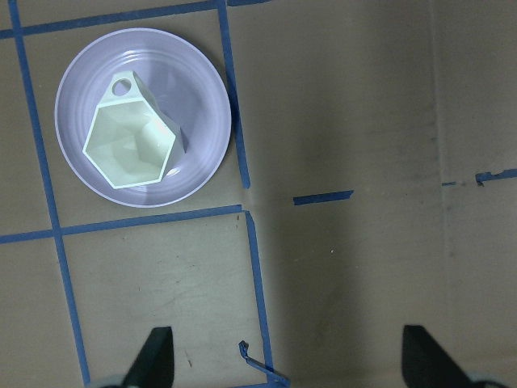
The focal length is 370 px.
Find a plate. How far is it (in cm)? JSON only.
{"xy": [186, 84], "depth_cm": 43.8}
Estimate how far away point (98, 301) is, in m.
0.48
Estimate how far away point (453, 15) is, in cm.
43.1
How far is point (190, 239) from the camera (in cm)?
46.7
